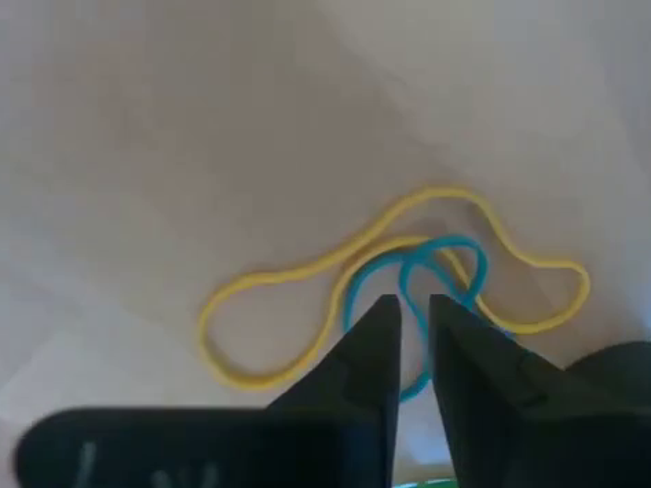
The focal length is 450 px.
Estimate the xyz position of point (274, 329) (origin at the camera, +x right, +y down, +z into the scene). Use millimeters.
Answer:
(-15, 25, 134)

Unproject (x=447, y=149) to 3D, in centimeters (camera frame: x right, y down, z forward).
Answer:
(3.2, -2.4, 11.3)

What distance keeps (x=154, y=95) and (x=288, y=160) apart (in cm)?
3.1

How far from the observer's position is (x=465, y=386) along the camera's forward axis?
2.89 inches

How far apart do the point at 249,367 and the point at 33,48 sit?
3.84 inches

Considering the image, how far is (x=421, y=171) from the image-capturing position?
0.378ft

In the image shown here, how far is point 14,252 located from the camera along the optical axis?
0.352 feet

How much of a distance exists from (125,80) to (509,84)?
0.087m

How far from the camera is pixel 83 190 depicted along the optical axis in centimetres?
10.2

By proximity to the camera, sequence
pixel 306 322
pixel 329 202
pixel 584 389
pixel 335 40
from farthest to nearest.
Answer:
pixel 306 322, pixel 329 202, pixel 335 40, pixel 584 389

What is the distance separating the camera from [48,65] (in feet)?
0.290

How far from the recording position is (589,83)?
110 mm

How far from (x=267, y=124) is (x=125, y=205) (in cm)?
3.8

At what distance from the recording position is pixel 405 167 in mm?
113

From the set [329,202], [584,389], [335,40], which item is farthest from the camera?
[329,202]

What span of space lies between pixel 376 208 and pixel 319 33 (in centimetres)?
4.5

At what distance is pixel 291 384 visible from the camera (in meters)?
0.063

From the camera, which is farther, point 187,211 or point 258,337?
point 258,337

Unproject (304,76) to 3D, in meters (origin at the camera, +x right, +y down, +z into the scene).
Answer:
(-0.004, -0.036, 0.097)

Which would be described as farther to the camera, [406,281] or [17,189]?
[406,281]

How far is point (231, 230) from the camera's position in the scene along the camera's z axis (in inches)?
4.50

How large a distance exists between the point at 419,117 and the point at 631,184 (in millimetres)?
76

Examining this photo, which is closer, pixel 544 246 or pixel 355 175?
pixel 355 175
